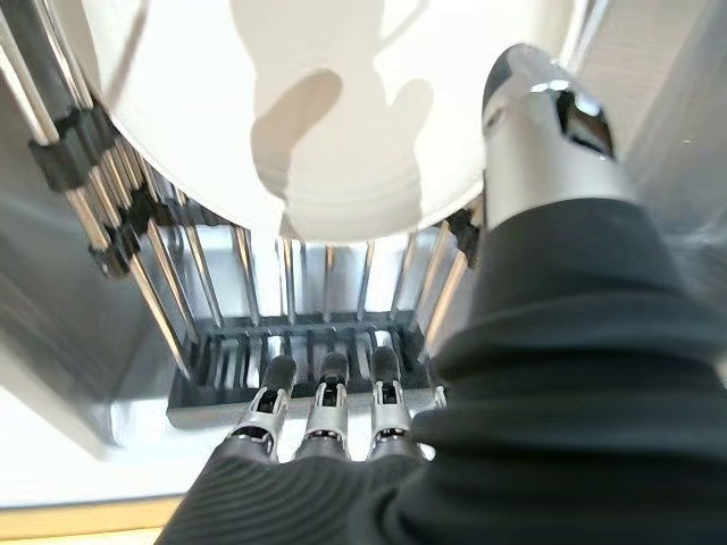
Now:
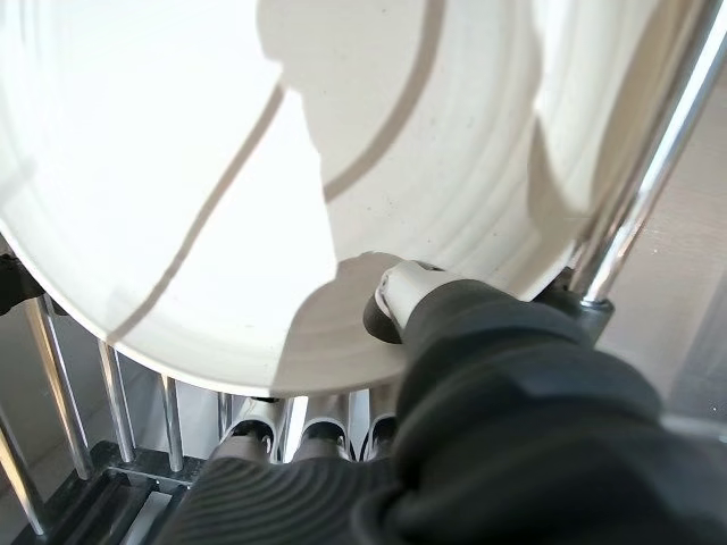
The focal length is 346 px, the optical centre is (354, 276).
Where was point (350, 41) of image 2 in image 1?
out of view
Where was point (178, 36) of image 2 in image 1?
out of view
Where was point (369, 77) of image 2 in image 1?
out of view
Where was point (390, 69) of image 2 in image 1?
out of view
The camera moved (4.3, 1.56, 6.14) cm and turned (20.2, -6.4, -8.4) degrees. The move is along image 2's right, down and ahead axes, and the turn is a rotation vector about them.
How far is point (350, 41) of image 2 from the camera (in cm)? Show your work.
Match in image 1: out of view, so can't triangulate
Estimated depth ≈ 11.8 cm
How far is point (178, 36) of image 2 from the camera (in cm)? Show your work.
Match in image 1: out of view, so can't triangulate
Estimated depth ≈ 12.0 cm
